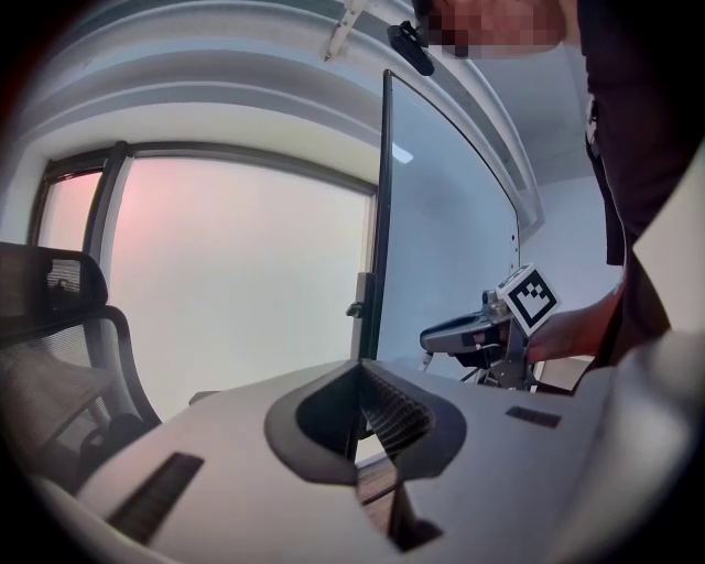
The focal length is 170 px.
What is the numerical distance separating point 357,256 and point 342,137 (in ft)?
2.133

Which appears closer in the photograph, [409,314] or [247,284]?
[409,314]

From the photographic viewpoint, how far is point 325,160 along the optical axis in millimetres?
781

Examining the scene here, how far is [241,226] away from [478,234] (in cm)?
100.9

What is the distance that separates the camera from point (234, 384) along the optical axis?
678 mm

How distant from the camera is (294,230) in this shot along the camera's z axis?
840 millimetres

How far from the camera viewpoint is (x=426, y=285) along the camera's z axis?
32.2 centimetres

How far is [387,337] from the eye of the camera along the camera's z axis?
0.273m

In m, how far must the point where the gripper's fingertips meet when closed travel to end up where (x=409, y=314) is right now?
0.211

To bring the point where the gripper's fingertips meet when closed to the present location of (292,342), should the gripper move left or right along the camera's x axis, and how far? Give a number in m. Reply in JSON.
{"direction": "left", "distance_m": 0.346}

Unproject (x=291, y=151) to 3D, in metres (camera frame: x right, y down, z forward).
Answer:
(-0.330, -0.668, 0.700)

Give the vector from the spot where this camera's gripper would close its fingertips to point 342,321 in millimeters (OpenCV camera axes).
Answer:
(-87, 190, 861)

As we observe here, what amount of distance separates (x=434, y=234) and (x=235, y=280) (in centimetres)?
84.9

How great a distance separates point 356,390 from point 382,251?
0.208 metres

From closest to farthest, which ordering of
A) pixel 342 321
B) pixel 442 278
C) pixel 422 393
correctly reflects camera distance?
pixel 422 393 → pixel 442 278 → pixel 342 321

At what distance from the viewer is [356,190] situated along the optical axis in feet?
3.257

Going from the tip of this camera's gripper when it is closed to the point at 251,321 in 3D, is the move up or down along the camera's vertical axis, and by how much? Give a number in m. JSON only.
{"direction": "down", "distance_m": 0.150}

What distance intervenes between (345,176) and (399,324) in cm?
95.7

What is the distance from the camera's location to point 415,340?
1.025ft

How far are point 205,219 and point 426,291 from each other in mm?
988

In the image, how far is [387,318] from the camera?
0.891ft

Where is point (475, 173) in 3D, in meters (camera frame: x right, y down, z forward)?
(0.441, -0.394, 0.469)

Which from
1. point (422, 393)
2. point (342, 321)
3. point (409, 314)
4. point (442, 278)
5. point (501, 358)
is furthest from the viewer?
point (342, 321)

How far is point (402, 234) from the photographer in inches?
11.11

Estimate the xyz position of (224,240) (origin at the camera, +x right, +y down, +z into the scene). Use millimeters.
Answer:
(-641, -195, 677)

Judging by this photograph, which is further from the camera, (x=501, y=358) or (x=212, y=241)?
(x=212, y=241)

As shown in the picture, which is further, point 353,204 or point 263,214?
point 353,204
